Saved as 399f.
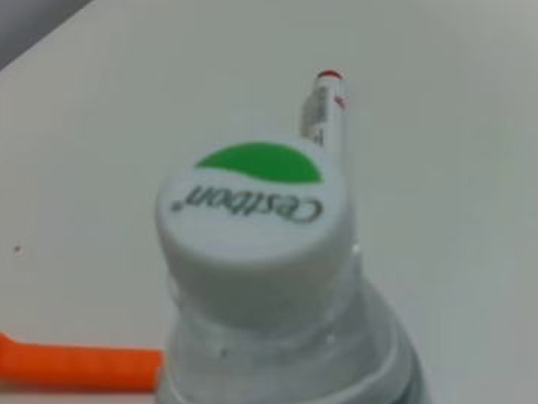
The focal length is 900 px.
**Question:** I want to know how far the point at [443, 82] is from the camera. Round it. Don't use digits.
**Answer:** forty-one centimetres

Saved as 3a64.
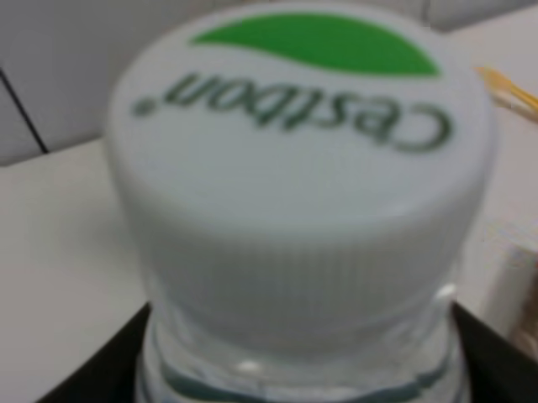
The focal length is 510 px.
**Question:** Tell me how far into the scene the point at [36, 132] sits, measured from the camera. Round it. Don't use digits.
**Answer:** forty-one centimetres

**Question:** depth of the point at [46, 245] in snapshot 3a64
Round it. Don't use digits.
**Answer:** thirty-five centimetres

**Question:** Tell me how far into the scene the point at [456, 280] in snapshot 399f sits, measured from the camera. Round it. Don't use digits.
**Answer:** thirty-two centimetres

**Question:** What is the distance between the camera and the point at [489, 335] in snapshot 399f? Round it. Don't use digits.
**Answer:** thirty centimetres

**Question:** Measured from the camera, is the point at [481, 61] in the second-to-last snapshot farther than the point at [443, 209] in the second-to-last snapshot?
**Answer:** yes

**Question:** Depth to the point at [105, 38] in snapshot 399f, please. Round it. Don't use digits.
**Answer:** forty-seven centimetres

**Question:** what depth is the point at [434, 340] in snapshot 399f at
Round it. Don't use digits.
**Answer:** thirty centimetres

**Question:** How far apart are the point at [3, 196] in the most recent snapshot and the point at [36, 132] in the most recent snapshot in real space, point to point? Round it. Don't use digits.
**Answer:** six centimetres

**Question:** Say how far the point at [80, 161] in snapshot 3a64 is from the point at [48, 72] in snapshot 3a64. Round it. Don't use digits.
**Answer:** seven centimetres

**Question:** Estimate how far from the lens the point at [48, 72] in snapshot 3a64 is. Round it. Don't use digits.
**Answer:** thirty-eight centimetres

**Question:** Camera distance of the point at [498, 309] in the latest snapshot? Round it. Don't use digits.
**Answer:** thirty-three centimetres

